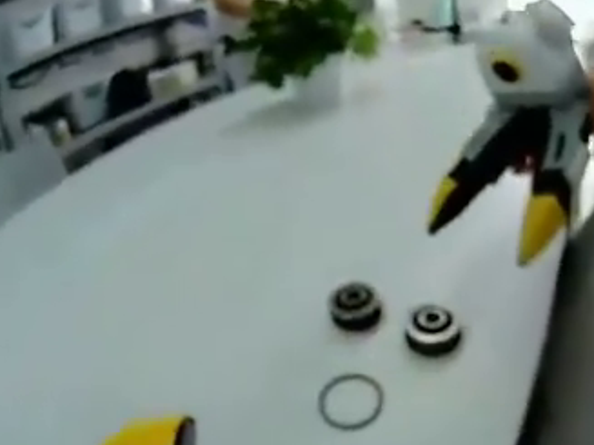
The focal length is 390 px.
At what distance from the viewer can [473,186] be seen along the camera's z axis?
0.284 meters

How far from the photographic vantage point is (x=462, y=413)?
20.9cm

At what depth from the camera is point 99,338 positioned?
0.364 metres

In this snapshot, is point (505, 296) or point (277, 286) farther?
point (277, 286)

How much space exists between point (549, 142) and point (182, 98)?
2.858 metres

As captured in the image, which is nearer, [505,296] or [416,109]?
[505,296]

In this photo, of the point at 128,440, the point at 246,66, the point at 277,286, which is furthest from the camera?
the point at 246,66

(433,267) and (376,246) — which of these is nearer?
(433,267)

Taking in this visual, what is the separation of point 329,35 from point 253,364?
2.439 feet

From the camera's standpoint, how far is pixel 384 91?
3.209 ft

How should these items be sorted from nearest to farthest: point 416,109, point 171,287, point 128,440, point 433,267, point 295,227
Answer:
point 128,440 < point 433,267 < point 171,287 < point 295,227 < point 416,109

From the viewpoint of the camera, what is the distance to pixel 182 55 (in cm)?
278.4

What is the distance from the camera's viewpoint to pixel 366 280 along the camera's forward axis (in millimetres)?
347

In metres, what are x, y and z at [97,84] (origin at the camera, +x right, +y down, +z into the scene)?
(-1.270, -0.823, 2.038)

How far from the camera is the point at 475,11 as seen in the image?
13.353ft

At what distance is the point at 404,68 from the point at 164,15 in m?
1.595

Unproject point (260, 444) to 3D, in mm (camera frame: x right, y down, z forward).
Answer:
(-32, 147, 230)

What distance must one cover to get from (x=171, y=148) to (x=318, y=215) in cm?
60.3

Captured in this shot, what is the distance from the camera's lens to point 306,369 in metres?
0.276

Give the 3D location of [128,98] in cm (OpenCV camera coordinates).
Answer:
(-107.5, -74.2, 213.9)

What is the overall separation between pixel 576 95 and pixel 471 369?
0.729 ft

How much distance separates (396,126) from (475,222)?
1.208 ft

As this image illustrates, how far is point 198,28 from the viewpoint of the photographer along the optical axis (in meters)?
2.786
